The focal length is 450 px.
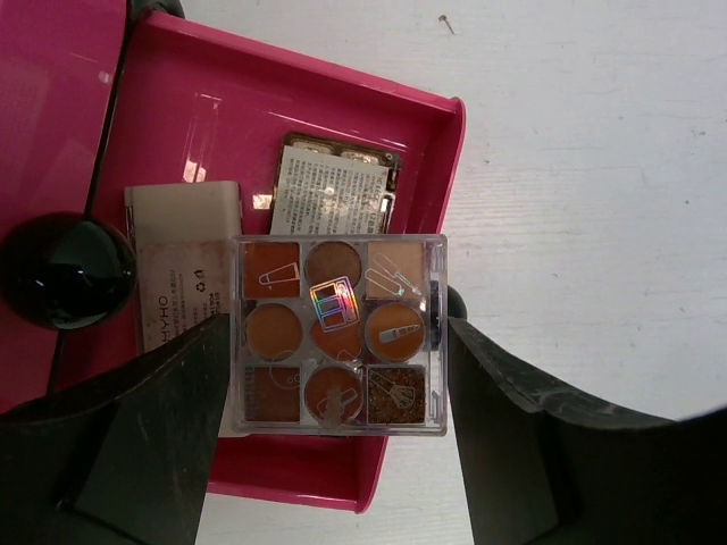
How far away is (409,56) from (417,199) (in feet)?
0.227

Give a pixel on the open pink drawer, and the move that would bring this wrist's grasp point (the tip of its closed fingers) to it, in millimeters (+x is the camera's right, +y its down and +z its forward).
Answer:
(426, 160), offset (37, -68, 46)

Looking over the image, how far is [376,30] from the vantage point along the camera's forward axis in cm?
20.3

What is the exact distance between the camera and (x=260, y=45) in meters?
0.164

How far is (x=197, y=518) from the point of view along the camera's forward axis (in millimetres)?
115

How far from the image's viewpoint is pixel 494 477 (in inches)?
3.71

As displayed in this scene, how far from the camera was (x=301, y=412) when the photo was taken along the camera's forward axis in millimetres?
133

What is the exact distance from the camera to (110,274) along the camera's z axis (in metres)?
0.111

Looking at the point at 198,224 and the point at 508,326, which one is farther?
the point at 508,326

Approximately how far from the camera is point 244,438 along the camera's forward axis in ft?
0.673

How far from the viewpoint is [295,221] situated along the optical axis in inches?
7.58

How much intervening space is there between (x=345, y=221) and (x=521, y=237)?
8.9cm

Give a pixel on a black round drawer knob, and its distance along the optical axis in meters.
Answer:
[63, 271], 0.104 meters

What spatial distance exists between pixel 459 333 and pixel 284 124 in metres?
0.121

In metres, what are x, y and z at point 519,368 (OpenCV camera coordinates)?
(0.036, 0.020, 0.097)

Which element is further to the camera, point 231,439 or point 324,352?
point 231,439

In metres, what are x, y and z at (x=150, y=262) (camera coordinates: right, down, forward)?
(-0.083, -0.006, 0.180)

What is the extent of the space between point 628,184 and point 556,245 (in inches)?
1.89
